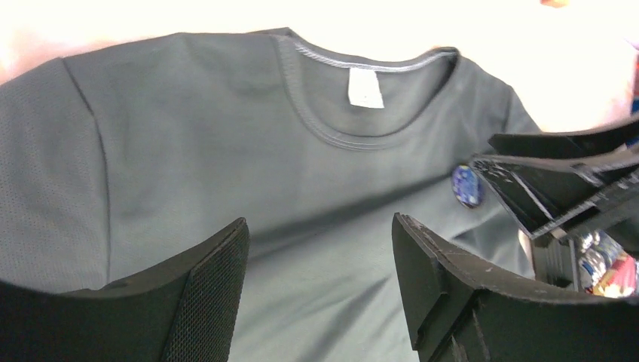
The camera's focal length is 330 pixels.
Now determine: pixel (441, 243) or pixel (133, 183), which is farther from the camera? pixel (133, 183)
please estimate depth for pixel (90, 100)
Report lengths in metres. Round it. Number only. 0.16
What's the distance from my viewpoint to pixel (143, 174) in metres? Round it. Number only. 0.18
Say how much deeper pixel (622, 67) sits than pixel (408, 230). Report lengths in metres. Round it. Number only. 0.43
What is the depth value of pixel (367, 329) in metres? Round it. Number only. 0.28
